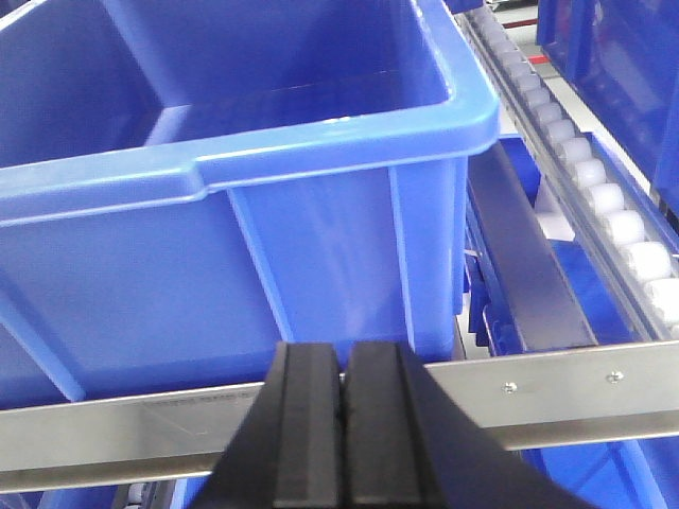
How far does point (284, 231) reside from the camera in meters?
0.23

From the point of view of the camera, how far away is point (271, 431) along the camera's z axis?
8.4 cm

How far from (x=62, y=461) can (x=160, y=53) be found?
1.545ft

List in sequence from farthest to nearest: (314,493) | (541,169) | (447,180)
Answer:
1. (541,169)
2. (447,180)
3. (314,493)

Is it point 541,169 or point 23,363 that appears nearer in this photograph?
point 23,363

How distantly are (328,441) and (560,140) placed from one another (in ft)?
1.55

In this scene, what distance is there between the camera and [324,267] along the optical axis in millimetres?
251

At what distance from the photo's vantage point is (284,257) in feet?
0.81

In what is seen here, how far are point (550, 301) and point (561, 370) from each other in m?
0.04

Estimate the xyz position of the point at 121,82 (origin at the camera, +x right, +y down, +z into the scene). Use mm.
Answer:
(-248, -178, 606)

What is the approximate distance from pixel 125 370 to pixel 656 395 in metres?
0.30

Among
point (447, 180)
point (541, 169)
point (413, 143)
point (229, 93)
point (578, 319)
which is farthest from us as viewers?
point (229, 93)

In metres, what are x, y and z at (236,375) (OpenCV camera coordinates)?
(-0.059, 0.080, 0.306)

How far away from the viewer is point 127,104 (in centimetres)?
61.1

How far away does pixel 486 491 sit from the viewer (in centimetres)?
6.7

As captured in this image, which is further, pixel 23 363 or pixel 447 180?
pixel 23 363

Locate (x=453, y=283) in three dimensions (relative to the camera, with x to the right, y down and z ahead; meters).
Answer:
(0.059, 0.024, 0.271)

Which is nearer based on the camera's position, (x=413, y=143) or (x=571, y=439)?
(x=413, y=143)

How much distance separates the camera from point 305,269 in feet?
0.83

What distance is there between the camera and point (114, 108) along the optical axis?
58.0 cm

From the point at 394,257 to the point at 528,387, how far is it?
0.12 metres

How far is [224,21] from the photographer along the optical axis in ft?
2.00

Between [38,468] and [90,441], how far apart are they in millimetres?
47
